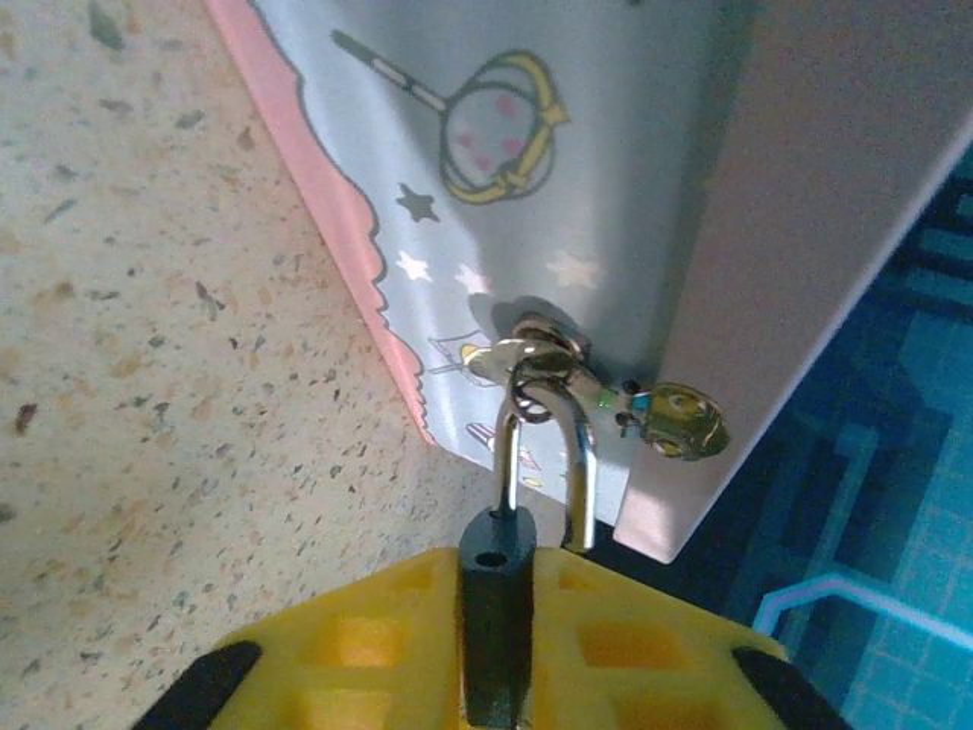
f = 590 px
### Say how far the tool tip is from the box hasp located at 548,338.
The gap is 3.9 centimeters.

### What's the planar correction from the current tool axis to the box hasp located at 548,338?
It's 0.8 centimeters right and 3.7 centimeters up.

